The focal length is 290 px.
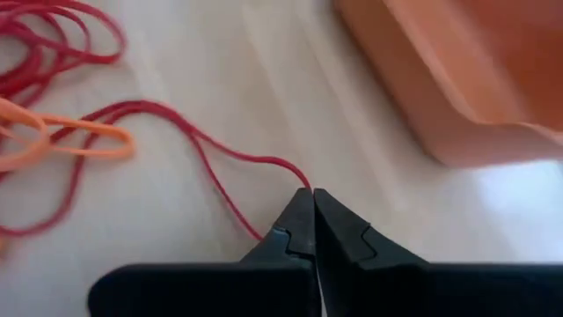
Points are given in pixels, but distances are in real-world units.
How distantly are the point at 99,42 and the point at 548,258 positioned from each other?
266 mm

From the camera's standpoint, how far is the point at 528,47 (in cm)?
17.6

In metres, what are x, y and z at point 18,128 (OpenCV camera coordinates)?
(-0.100, -0.011, 0.108)

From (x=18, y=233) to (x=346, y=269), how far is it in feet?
0.375

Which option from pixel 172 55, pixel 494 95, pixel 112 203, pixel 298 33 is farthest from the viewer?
pixel 494 95

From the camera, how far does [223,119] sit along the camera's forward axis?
134mm

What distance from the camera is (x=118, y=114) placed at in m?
0.121

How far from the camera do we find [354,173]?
0.146m

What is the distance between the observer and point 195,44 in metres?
0.142

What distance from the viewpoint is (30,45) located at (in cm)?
11.7

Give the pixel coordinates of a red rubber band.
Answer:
(260, 159)

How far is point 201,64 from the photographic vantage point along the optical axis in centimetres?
13.9

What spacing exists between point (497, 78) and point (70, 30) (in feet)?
0.814

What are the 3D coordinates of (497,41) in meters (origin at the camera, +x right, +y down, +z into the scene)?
(0.143, -0.077, 0.187)

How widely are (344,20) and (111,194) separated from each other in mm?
157

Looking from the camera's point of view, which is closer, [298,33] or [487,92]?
[298,33]

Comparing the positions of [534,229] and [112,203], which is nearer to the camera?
[112,203]

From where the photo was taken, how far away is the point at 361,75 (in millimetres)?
166
